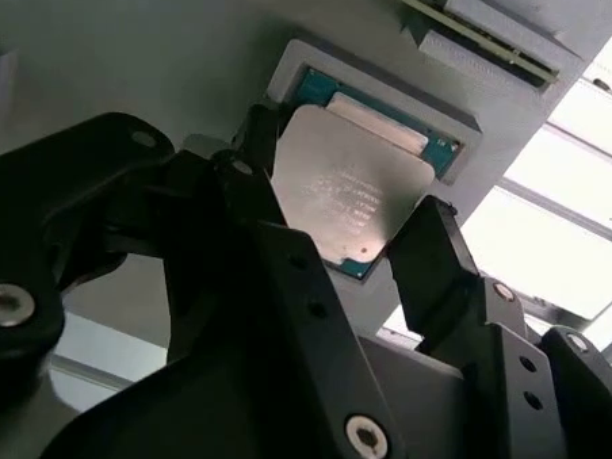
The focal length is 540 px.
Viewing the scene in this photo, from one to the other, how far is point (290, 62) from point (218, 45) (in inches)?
0.96

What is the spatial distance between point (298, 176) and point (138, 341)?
0.378ft

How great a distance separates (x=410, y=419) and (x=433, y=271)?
6.0cm

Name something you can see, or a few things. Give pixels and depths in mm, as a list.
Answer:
- cpu [337, 191]: 145 mm

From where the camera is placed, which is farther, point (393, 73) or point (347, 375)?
point (393, 73)

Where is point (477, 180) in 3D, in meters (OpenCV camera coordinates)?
(0.052, -0.015, 0.161)

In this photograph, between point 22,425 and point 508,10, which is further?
point 508,10

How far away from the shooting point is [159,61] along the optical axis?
14.7 centimetres

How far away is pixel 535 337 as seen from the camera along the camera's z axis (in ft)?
0.372

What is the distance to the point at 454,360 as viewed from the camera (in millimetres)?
103

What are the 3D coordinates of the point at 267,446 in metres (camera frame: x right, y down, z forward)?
(-0.005, 0.027, 0.067)

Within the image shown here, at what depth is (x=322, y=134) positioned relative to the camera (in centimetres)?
13.8

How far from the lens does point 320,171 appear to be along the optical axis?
0.142 metres

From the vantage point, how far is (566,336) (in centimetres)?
11.2

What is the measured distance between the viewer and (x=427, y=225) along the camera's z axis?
5.63 inches

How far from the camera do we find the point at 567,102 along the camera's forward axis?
0.153m

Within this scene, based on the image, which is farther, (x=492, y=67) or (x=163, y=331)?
(x=163, y=331)

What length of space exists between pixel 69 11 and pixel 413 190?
10.4cm
